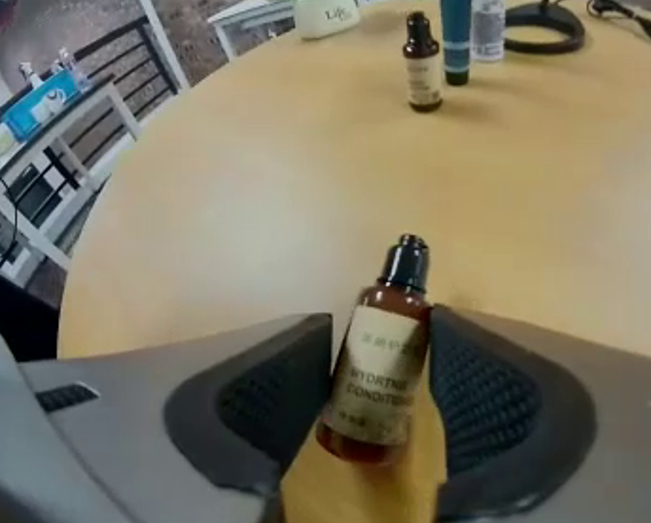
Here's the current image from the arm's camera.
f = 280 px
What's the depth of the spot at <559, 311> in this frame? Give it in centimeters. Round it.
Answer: around 11 centimeters
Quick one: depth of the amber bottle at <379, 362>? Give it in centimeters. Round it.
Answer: around 11 centimeters
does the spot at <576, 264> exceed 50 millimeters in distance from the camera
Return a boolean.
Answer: true
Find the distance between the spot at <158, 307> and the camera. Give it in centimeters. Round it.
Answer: around 19 centimeters
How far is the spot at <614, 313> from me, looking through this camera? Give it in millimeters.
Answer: around 96 millimeters
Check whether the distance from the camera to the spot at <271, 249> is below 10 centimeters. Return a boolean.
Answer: false
